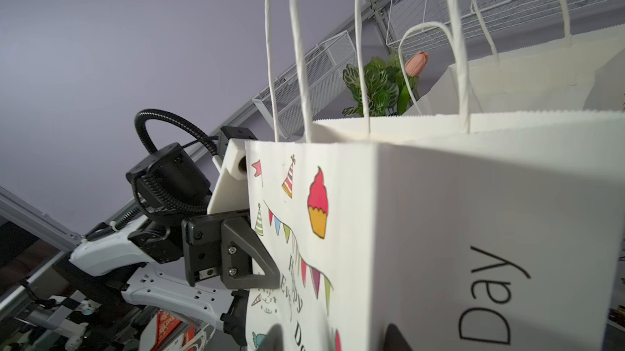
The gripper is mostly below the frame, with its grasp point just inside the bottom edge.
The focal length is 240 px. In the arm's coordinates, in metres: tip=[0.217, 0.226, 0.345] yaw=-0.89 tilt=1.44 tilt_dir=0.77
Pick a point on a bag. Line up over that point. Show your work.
Bag: at (595, 78)
Where the gripper would land: (333, 340)
Offset right in the picture ~ 0.214 m
Offset up in the picture ~ 0.174 m
Picture right, in the arm's axes = (cos(yaw), sin(yaw)) = (cos(-0.89), sin(-0.89)) = (0.629, -0.777)
Picture up, in the arm's axes = (-sin(yaw), cos(yaw)) = (0.777, 0.629)
Move = offset right * picture right + offset up * picture up = 0.214 * (0.629, -0.777) + 0.174 * (0.777, 0.629) = (0.270, -0.057) m
New position = tip + move = (0.217, 0.226) + (0.270, -0.057) = (0.487, 0.169) m
Distance to move = sqrt(0.270**2 + (-0.057)**2) = 0.276 m
Lined up already (within 0.02 m)? 0.276 >= 0.02, so no
